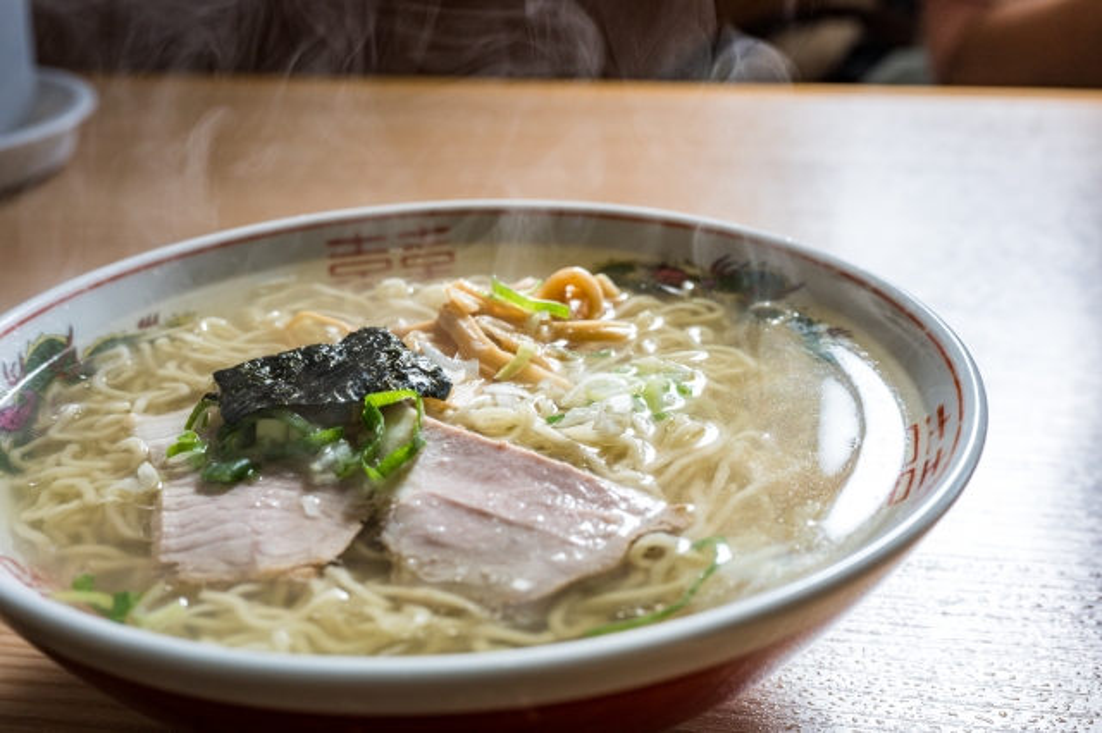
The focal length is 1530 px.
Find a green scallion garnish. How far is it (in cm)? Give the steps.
Position in the image: (99, 599)
Edge pixels: (52, 594), (133, 608)
Size in pixels = √((133 − 52)² + (608 − 594)²) = 82 px
Real size ≈ 1.6 cm
Depth = focal length × real size ÷ size in pixels = 1530 × 1.6 ÷ 82 = 29.9 cm
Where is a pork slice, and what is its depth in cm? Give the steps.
Position in the image: (510, 518)
Edge pixels: (390, 515), (682, 529)
Size in pixels = √((682 − 390)² + (529 − 515)²) = 292 px
Real size ≈ 6.2 cm
Depth = focal length × real size ÷ size in pixels = 1530 × 6.2 ÷ 292 = 32.5 cm
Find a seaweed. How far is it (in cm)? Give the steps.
Position in the image: (328, 375)
Edge pixels: (205, 398), (434, 363)
Size in pixels = √((434 − 205)² + (398 − 363)²) = 232 px
Real size ≈ 5.4 cm
Depth = focal length × real size ÷ size in pixels = 1530 × 5.4 ÷ 232 = 35.6 cm
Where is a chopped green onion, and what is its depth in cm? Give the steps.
Position in the image: (682, 601)
Edge pixels: (586, 635), (729, 548)
Size in pixels = √((729 − 586)² + (635 − 548)²) = 167 px
Real size ≈ 3.5 cm
Depth = focal length × real size ÷ size in pixels = 1530 × 3.5 ÷ 167 = 32.1 cm
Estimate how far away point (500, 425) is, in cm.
36.9
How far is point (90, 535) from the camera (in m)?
0.333
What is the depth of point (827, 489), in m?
0.337
